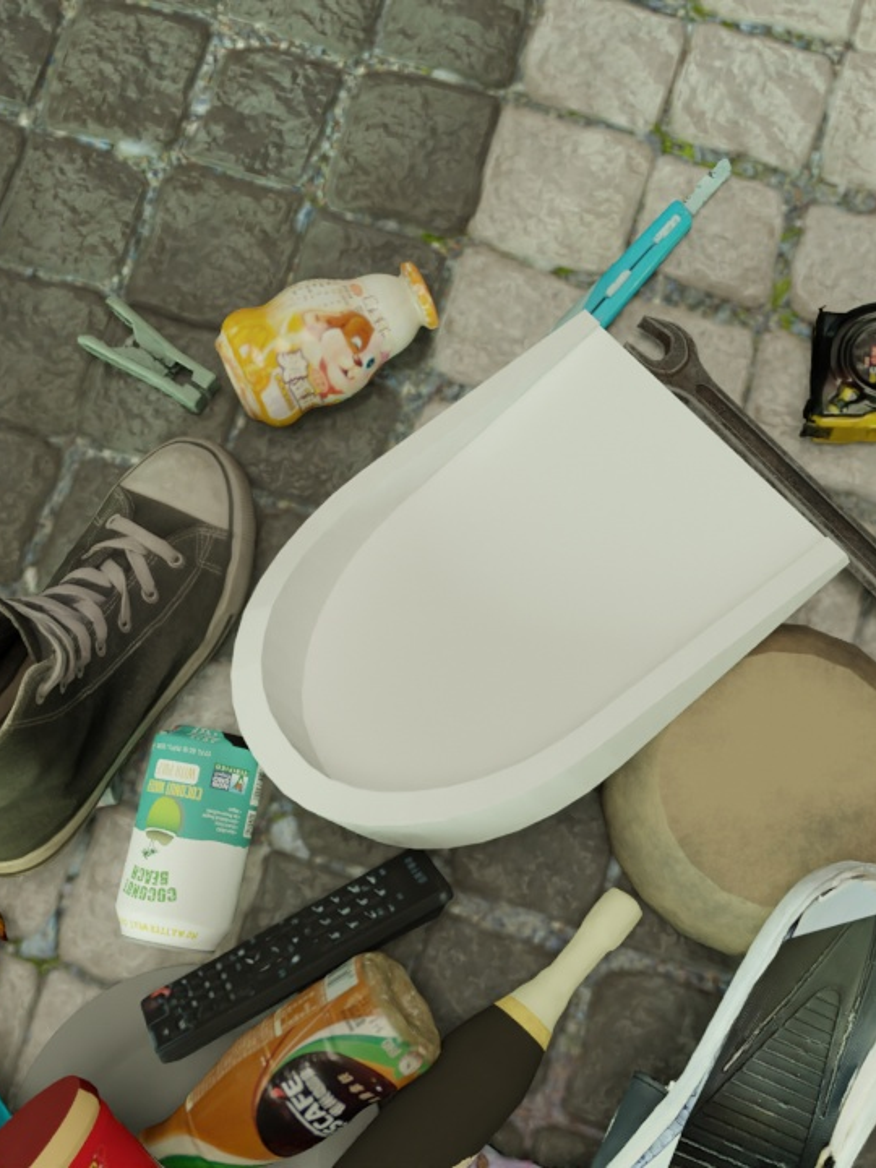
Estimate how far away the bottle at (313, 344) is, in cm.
75.2
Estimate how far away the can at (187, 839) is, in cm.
70.6
